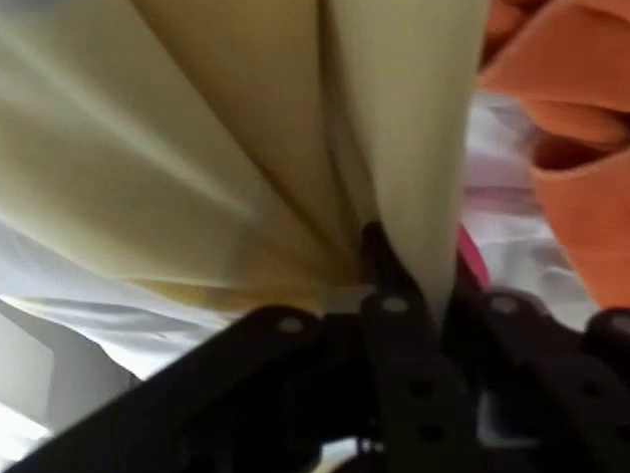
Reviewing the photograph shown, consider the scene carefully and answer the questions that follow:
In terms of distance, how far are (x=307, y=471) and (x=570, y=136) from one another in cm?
28.5

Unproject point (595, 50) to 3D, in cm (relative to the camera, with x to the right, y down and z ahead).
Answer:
(11.4, -7.6, 30.3)

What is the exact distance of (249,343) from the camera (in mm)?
115

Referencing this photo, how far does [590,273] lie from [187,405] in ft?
1.275

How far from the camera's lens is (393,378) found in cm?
10.1

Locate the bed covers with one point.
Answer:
(224,97)

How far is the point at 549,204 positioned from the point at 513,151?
0.034 meters

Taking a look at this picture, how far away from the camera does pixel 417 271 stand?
14.5 centimetres

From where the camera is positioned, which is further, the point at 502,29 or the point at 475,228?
the point at 475,228

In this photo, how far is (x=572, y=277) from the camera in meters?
0.585

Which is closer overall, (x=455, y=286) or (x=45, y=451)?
(x=45, y=451)

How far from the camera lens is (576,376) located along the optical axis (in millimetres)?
103

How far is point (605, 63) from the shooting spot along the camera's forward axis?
313 millimetres

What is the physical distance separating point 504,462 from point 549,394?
0.011 m

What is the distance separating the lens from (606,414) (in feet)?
0.313

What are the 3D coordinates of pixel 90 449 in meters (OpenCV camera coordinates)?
(-0.028, 0.026, 0.091)

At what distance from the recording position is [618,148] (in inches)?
14.50
